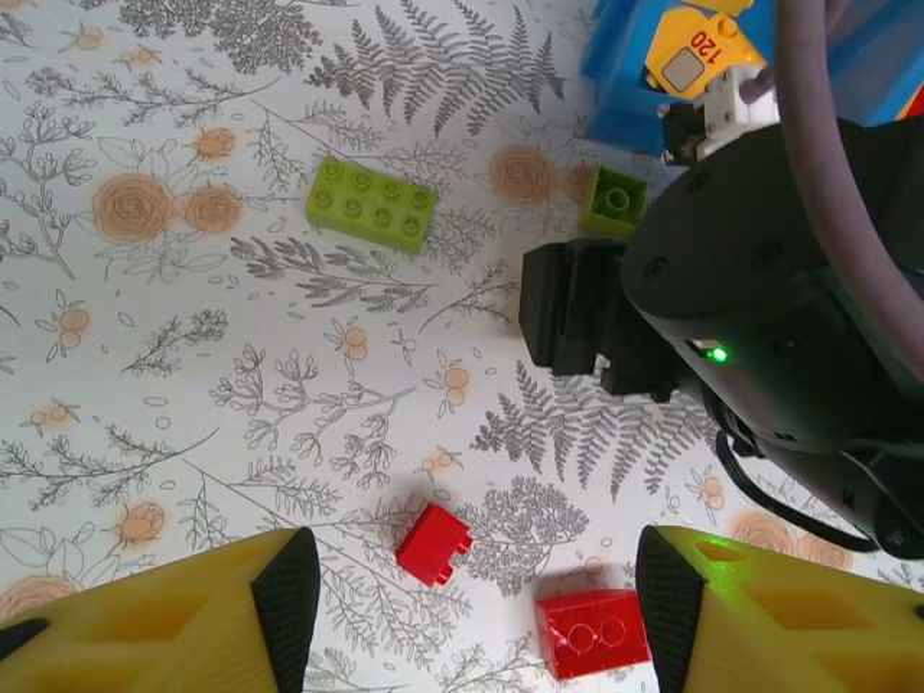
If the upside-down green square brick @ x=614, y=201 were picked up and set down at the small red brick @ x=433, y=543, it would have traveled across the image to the left.
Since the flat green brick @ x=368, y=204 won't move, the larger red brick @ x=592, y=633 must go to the left in the image to meet it.
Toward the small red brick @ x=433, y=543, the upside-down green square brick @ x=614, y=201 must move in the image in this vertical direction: down.
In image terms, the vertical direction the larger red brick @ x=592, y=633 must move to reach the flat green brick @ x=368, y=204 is up.
